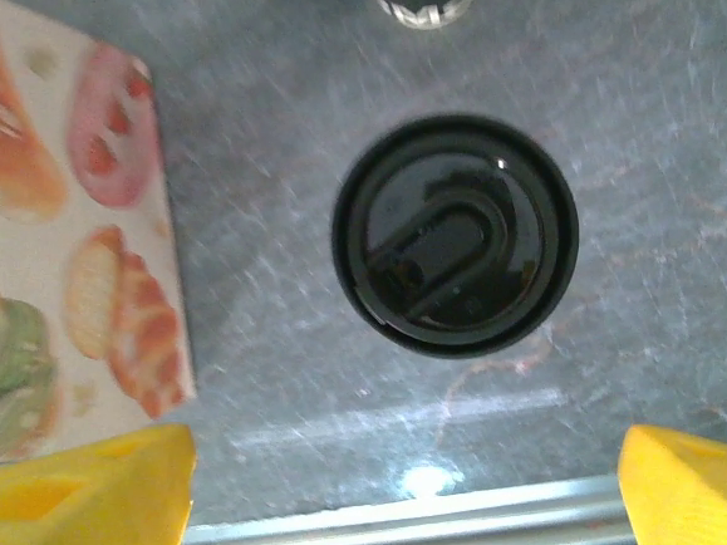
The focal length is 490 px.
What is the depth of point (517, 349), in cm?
29.0
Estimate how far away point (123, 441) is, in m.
0.08
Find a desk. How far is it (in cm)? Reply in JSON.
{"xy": [678, 131], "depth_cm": 26.5}
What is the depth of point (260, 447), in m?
0.32
